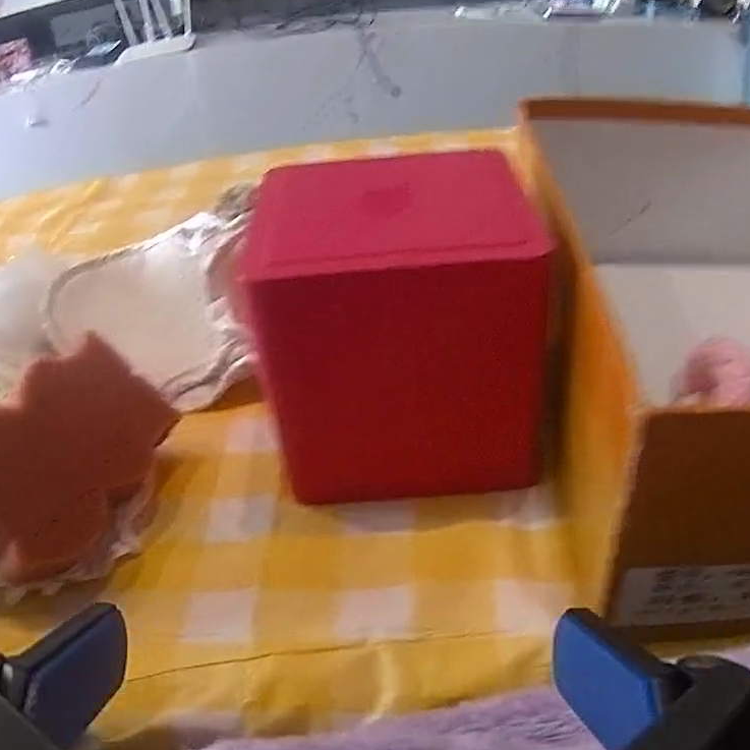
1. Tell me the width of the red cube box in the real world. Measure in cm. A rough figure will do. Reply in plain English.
I'd put it at 11 cm.
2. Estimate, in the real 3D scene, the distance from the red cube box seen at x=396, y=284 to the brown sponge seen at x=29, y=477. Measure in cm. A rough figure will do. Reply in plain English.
About 16 cm apart.
